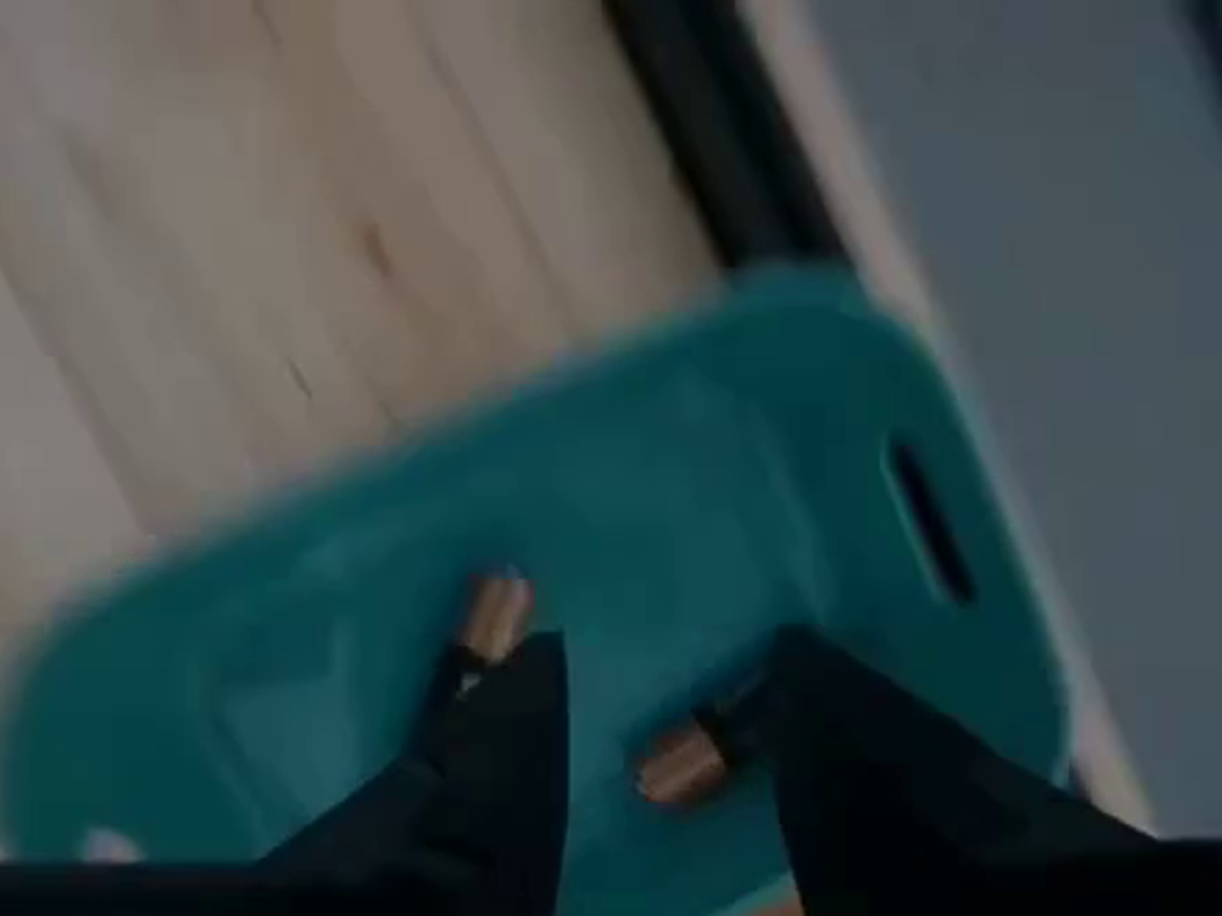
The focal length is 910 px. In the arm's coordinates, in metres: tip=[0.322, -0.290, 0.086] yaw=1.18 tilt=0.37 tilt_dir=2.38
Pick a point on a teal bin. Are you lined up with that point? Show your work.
Teal bin: at (585, 613)
Going straight down, the gripper lands at: (555, 585)
Gap right in the image ≈ 0.007 m
Gap up in the image ≈ -0.006 m
Image right, in the arm's axes = (cos(yaw), sin(yaw)) = (cos(1.18), sin(1.18)) = (0.381, 0.925)
Image up, in the arm's axes = (-sin(yaw), cos(yaw)) = (-0.925, 0.381)
Move = gap right * image right + gap up * image up = 0.007 * (0.381, 0.925) + (-0.006) * (-0.925, 0.381) = (0.008, 0.004) m
Target = tip + move = (0.322, -0.290) + (0.008, 0.004) = (0.330, -0.286) m
Length of the move = sqrt(0.008^2 + 0.004^2) = 0.009 m
Lined up (within 0.02 m)? 0.009 < 0.02, so yes
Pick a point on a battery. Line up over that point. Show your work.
Battery: at (680, 764)
Going straight down, the gripper lands at: (555, 585)
Gap right in the image ≈ 0.026 m
Gap up in the image ≈ -0.038 m
Image right, in the arm's axes = (cos(yaw), sin(yaw)) = (cos(1.18), sin(1.18)) = (0.381, 0.925)
Image up, in the arm's axes = (-sin(yaw), cos(yaw)) = (-0.925, 0.381)
Move = gap right * image right + gap up * image up = 0.026 * (0.381, 0.925) + (-0.038) * (-0.925, 0.381) = (0.045, 0.010) m
Target = tip + move = (0.322, -0.290) + (0.045, 0.010) = (0.367, -0.280) m
Length of the move = sqrt(0.045^2 + 0.010^2) = 0.046 m
Lined up before the move (within 0.02 m)? 0.046 >= 0.02, so no
